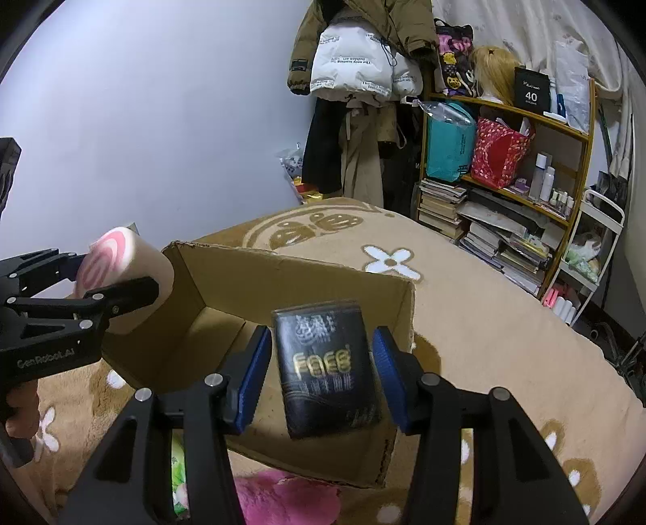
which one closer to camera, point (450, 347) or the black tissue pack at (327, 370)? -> black tissue pack at (327, 370)
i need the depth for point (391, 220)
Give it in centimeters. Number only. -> 49.8
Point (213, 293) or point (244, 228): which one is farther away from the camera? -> point (244, 228)
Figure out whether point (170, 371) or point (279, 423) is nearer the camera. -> point (279, 423)
